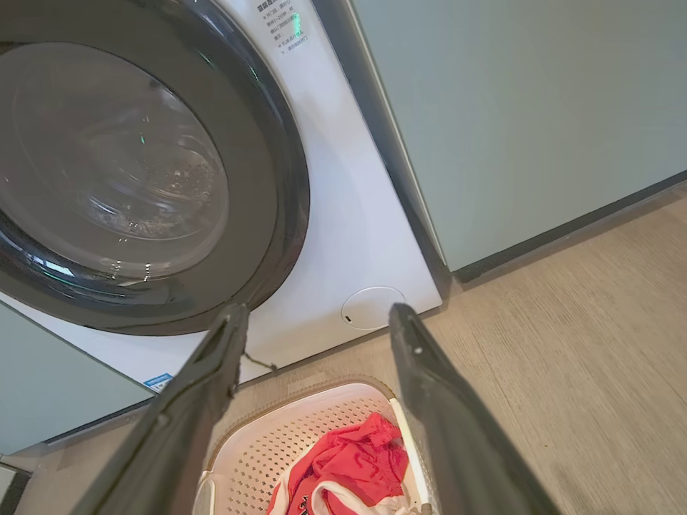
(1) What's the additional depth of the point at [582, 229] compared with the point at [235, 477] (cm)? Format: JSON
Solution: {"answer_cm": 16.4}
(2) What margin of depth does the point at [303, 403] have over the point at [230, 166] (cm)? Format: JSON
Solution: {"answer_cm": 11.6}
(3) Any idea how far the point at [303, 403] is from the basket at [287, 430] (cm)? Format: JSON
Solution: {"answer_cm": 5.9}
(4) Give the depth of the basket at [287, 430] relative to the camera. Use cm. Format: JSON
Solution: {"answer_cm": 52.4}
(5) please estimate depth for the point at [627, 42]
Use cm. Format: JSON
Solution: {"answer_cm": 42.2}
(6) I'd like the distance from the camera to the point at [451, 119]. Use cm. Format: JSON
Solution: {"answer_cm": 44.2}
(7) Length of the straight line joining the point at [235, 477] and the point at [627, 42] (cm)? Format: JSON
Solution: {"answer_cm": 75.6}
